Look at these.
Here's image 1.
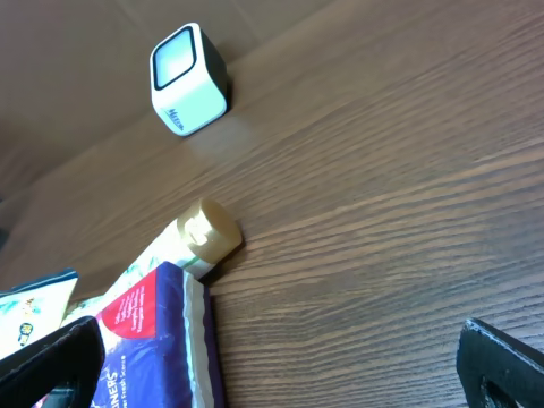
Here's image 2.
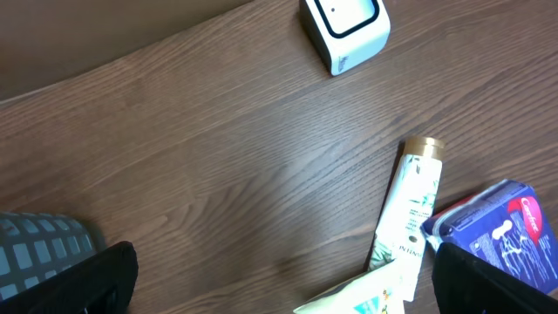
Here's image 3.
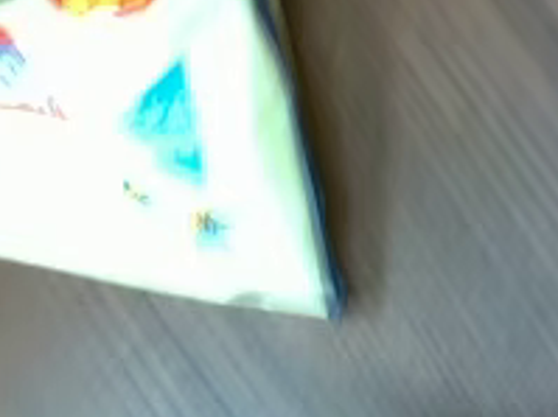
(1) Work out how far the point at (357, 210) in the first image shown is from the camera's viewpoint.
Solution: about 25.4 cm
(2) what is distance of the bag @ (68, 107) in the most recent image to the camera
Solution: about 26.2 cm
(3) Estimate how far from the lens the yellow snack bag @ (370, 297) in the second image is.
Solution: about 32.1 cm
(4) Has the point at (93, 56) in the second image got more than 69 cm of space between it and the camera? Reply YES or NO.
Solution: NO
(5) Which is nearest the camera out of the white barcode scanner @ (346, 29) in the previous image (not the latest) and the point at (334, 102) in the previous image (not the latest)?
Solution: the white barcode scanner @ (346, 29) in the previous image (not the latest)
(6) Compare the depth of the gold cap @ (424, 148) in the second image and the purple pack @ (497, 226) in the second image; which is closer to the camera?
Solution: the purple pack
